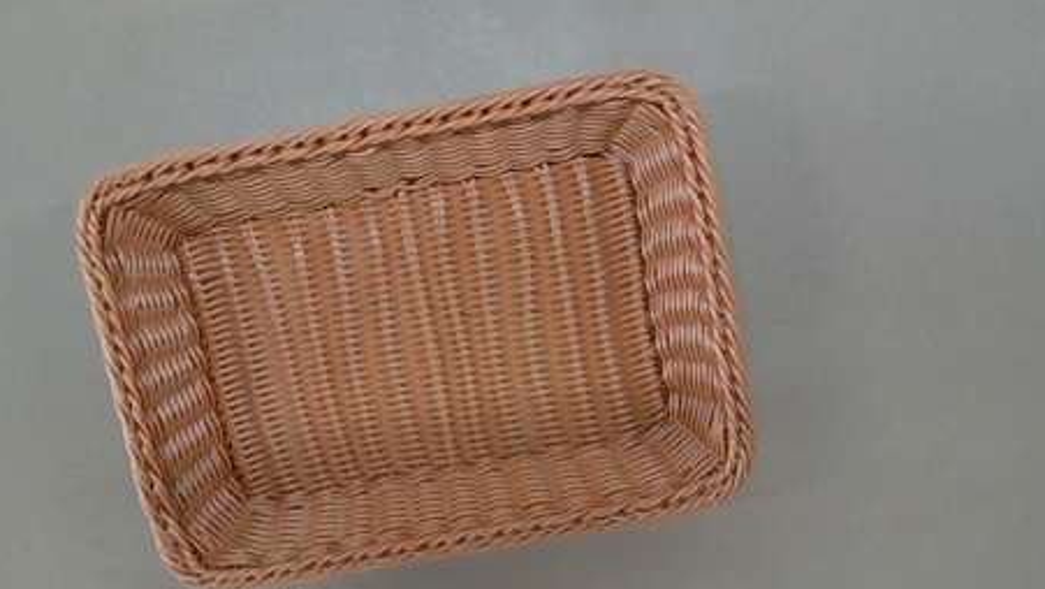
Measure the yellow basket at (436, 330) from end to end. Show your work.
True size ≈ 33.3 cm
Opposite edges: (115, 391), (728, 278)
Apparent size = √((728 - 115)² + (391 - 278)²) = 623 px
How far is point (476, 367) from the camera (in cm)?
54.5
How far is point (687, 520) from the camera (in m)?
0.560
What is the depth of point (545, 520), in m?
0.496
